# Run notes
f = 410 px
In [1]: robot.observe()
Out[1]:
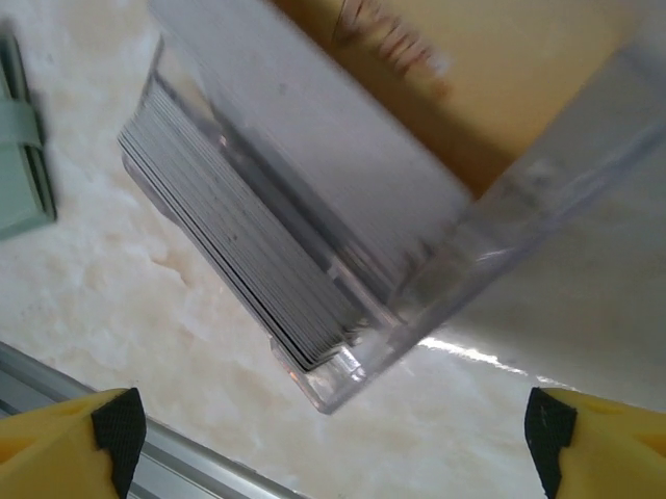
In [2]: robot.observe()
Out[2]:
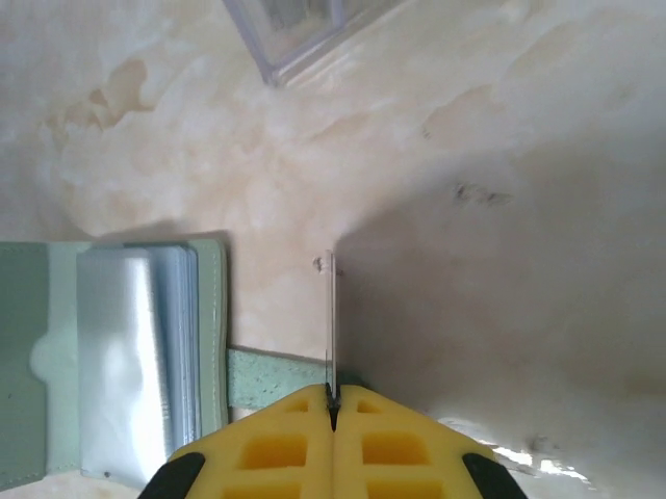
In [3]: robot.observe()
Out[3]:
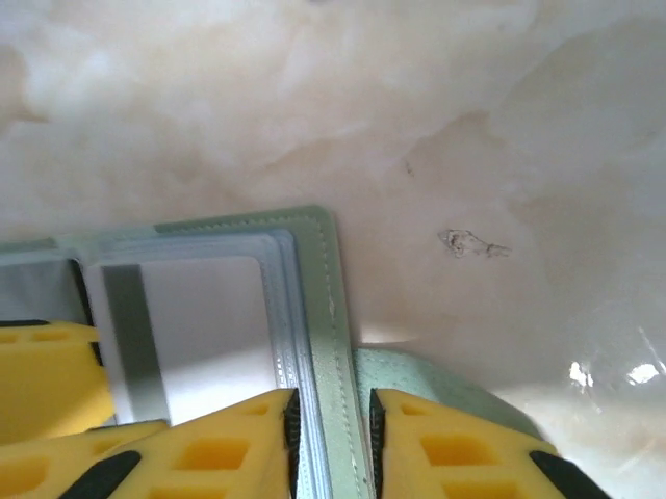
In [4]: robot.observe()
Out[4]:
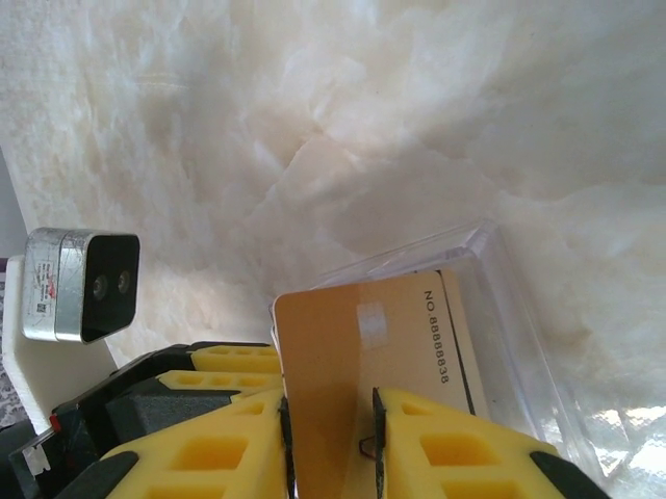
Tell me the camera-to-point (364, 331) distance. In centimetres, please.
~9.7 cm.

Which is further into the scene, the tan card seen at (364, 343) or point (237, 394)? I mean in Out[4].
Point (237, 394).

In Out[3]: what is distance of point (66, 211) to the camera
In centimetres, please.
~14.0 cm.

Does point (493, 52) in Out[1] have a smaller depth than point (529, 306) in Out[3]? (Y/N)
N.

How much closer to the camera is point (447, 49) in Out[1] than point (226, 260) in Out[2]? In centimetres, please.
3.1 cm.

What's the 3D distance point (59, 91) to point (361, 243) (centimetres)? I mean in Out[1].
~21.5 cm.

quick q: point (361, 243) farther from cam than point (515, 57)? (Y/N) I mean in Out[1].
N.

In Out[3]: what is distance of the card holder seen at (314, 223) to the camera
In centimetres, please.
~11.0 cm.

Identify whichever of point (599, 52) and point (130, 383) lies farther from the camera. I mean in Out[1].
Point (130, 383).

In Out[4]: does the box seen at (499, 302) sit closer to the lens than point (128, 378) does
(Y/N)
Y.

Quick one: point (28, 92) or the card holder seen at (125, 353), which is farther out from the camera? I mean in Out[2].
Point (28, 92).

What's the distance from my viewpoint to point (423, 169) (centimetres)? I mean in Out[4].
~15.4 cm.

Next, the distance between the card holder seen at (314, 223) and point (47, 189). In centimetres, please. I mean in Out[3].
~10.0 cm.

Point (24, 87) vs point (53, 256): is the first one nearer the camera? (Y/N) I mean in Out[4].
N.

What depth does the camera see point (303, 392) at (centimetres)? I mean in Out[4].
~8.7 cm.

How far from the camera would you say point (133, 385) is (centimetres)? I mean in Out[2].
~16.0 cm.

